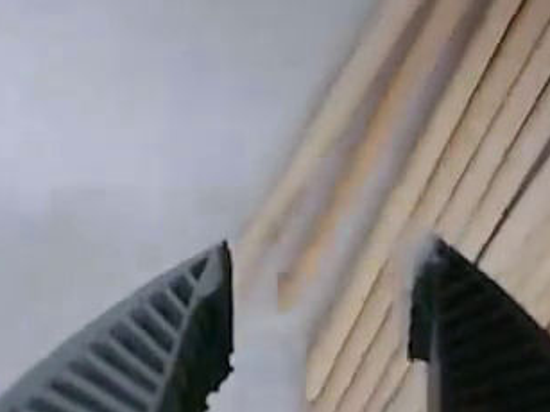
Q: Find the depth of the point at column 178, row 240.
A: About 180 millimeters.
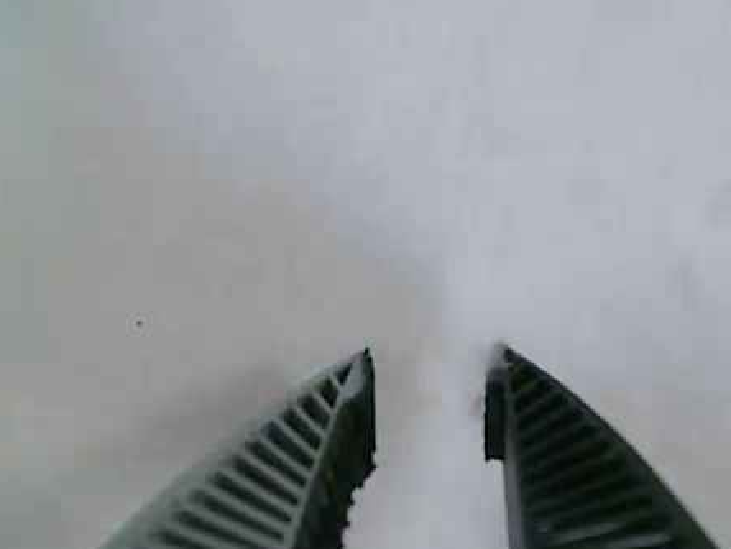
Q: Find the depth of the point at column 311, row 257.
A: About 149 millimeters.
